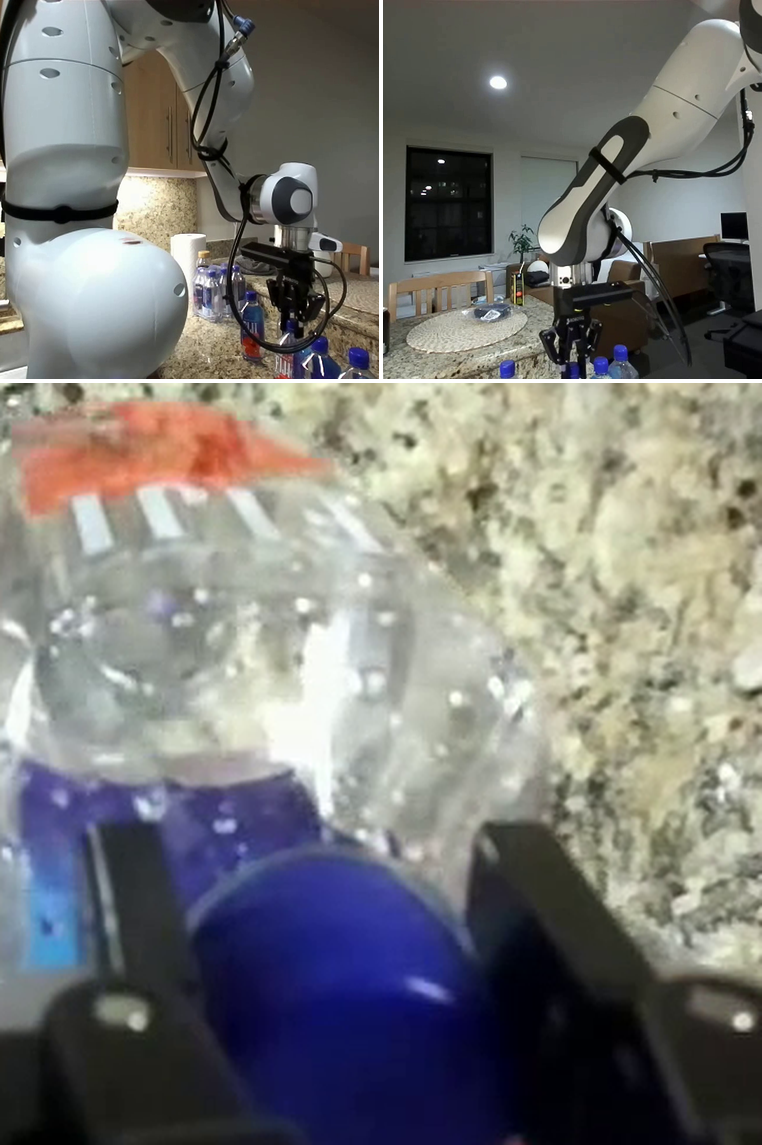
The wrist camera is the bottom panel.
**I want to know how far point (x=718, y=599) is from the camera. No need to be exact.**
35 centimeters.

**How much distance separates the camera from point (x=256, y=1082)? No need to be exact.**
15 centimeters.

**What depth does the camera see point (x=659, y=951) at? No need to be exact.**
37 centimeters.

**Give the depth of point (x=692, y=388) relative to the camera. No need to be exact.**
34 centimeters.

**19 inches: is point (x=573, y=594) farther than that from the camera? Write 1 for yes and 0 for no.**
0

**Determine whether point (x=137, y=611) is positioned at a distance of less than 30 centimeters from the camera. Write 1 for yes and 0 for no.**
1

